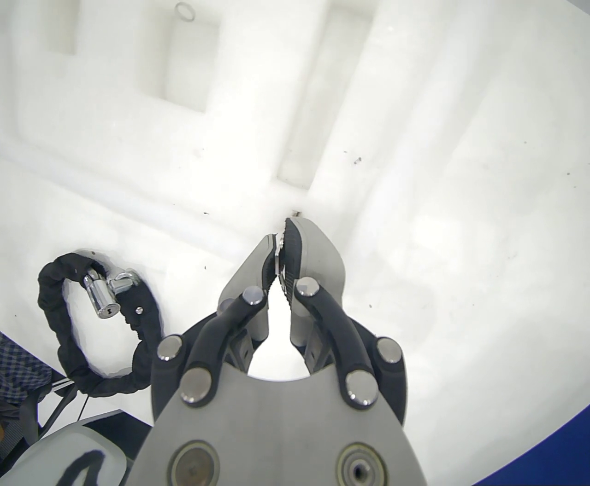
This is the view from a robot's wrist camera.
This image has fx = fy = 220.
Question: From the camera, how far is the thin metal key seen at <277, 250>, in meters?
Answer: 0.117 m or so.

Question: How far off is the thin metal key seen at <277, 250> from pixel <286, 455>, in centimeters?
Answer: Just about 8.2 cm.

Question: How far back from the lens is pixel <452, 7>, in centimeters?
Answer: It's roughly 11.0 cm from the lens.

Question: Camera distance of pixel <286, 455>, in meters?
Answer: Around 0.046 m.

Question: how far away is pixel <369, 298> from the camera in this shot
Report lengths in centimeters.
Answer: About 18.5 cm from the camera.

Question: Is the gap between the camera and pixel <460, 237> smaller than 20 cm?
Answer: Yep

